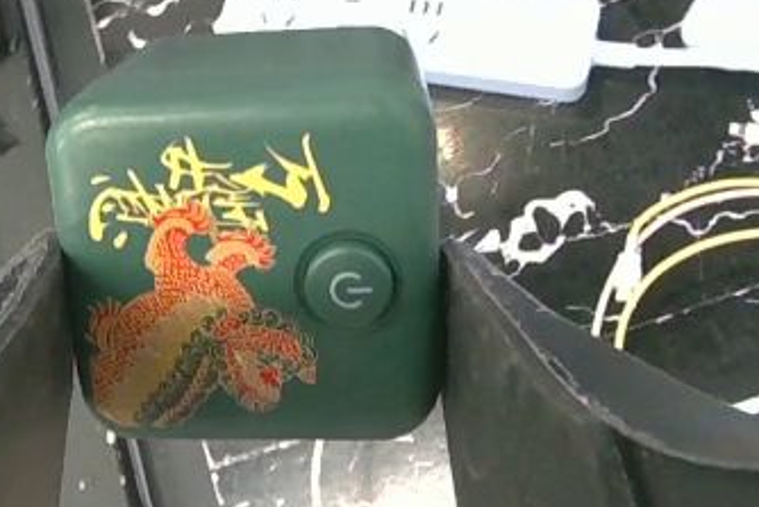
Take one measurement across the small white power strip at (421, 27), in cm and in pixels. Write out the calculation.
True size: about 17.2 cm
Edges: (227, 1), (592, 50)
Size in the image = sqrt((592 - 227)^2 + (50 - 1)^2) = 368 px
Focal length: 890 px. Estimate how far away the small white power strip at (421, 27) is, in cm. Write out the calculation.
Depth = focal length * true size / size in the image = 890 * 17.2 / 368 = 41.6 cm
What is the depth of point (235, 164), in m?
0.12
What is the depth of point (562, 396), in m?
0.08
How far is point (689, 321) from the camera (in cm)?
36.0
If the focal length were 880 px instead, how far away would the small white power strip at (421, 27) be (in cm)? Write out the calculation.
Depth = focal length * true size / size in the image = 880 * 17.2 / 368 = 41.1 cm
